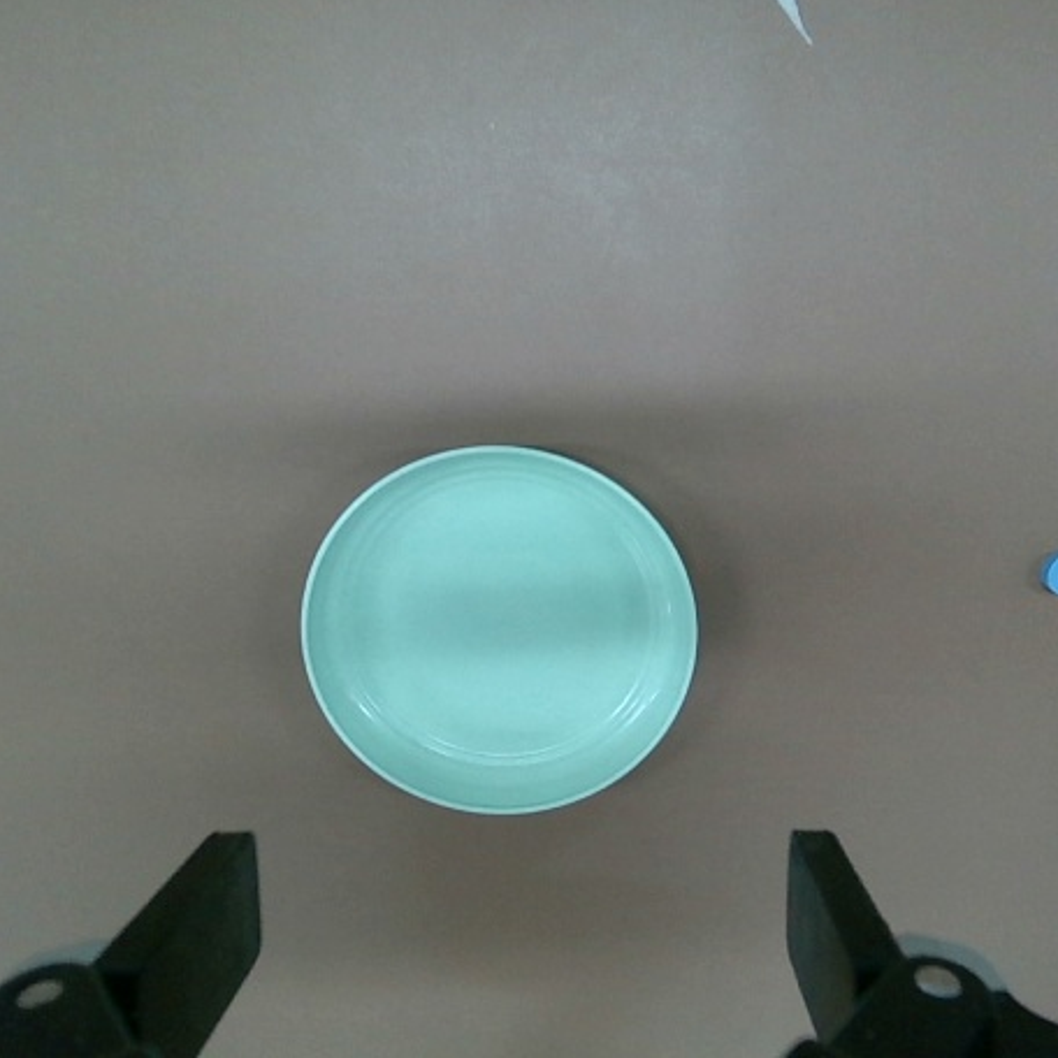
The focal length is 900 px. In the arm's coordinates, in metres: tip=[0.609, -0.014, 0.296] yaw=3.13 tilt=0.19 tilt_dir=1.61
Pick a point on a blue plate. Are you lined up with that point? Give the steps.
Blue plate: pixel (499, 622)
Spot straight below the gripper: (555, 474)
Error right in the picture: about -0.031 m
Error up in the picture: about -0.081 m
Picture right, in the arm's axes = (cos(yaw), sin(yaw)) = (cos(3.13), sin(3.13)) = (-1.000, 0.012)
Picture up, in the arm's axes = (-sin(yaw), cos(yaw)) = (-0.012, -1.000)
Move = error right * picture right + error up * picture up = -0.031 * (-1.000, 0.012) + (-0.081) * (-0.012, -1.000) = (0.032, 0.081) m
Goal = tip + move = (0.609, -0.014) + (0.032, 0.081) = (0.641, 0.067) m
Length of the move = sqrt(0.032^2 + 0.081^2) = 0.087 m
Lined up (within 0.02 m)? 0.087 >= 0.02, so no
